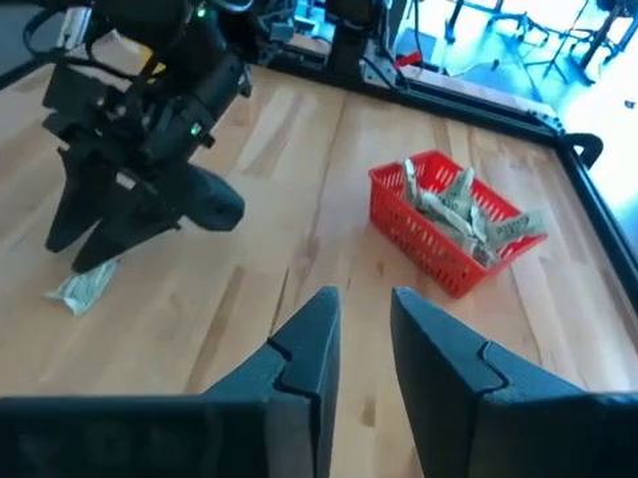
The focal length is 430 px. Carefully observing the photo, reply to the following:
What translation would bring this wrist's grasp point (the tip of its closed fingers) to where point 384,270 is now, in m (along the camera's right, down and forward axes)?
(0.048, 0.011, 0.298)

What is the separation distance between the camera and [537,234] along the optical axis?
404 millimetres

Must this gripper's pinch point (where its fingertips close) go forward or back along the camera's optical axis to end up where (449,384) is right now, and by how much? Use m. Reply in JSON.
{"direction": "back", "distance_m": 0.042}

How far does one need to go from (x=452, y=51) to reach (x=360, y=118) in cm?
334.5

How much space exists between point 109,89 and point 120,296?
149 millimetres

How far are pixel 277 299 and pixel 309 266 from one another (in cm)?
5.0

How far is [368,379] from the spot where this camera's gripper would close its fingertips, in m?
0.229

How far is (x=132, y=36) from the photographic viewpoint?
0.282 meters

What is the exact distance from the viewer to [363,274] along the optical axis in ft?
1.301

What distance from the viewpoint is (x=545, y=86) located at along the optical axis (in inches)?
134.93

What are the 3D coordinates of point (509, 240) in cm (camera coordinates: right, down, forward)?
(18.6, 0.2, 41.5)

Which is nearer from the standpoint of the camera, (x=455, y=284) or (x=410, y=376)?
(x=410, y=376)

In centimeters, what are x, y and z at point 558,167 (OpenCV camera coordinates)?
(36.3, -10.7, 63.9)

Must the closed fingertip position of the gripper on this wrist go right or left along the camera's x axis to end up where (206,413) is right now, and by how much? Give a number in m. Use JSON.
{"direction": "left", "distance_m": 0.023}

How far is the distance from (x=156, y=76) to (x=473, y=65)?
3.543 meters

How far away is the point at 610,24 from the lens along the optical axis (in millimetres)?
3585

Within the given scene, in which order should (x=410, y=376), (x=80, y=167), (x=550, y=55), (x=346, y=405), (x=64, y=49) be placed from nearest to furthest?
(x=410, y=376) < (x=346, y=405) < (x=80, y=167) < (x=64, y=49) < (x=550, y=55)

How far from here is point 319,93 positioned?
0.652m

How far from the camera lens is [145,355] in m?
0.299

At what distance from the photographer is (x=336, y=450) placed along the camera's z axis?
27.8 cm

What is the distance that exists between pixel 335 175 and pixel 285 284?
0.179 m

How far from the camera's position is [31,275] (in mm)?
326

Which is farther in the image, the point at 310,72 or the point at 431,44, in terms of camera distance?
the point at 431,44

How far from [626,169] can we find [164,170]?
319.2 centimetres

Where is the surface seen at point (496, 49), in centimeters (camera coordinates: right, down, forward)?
(157.7, -168.3, 376.5)

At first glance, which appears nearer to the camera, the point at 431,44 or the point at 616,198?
the point at 616,198

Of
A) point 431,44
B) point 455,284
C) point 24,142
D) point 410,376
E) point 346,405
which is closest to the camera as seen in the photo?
point 410,376
